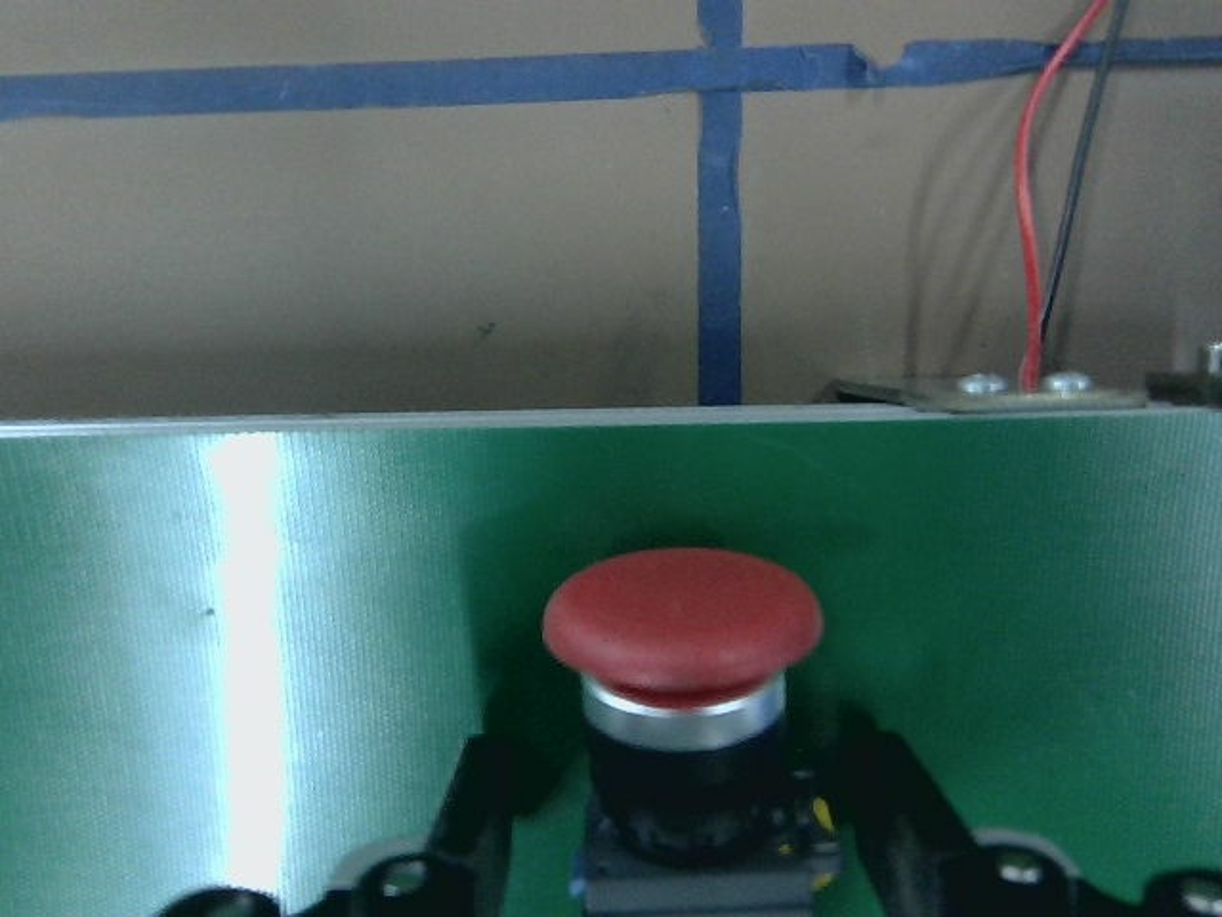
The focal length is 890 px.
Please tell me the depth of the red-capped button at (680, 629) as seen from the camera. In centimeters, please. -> It's 12.2 centimeters away.
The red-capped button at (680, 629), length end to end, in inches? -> Somewhere around 1.6 inches.
